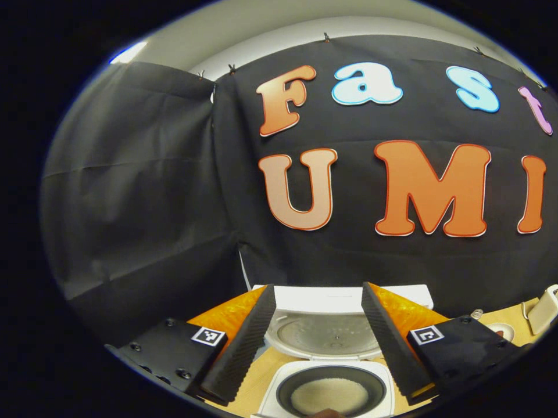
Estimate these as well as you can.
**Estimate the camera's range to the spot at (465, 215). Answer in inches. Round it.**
about 12 inches

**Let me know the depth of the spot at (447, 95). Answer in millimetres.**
about 276 millimetres

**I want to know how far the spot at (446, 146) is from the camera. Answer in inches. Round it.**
about 13 inches

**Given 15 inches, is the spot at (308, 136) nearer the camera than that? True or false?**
false

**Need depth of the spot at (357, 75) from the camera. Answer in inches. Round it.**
about 18 inches

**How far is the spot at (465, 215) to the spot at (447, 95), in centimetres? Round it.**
about 43 centimetres

